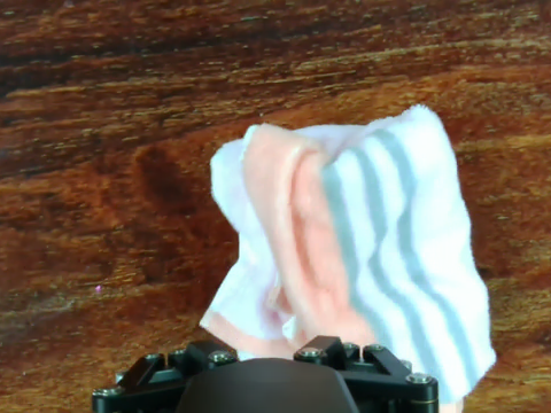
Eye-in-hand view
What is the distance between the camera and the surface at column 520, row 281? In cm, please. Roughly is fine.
The camera is 37 cm from the surface at column 520, row 281.
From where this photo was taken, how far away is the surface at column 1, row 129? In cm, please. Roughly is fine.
Depth: 36 cm.
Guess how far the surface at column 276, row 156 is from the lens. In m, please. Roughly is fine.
0.29 m from the camera.
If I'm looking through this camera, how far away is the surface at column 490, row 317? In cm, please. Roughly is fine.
38 cm.
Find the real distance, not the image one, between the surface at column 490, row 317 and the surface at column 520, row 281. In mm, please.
Around 33 mm, point to point.
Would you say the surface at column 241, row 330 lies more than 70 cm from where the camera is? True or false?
false
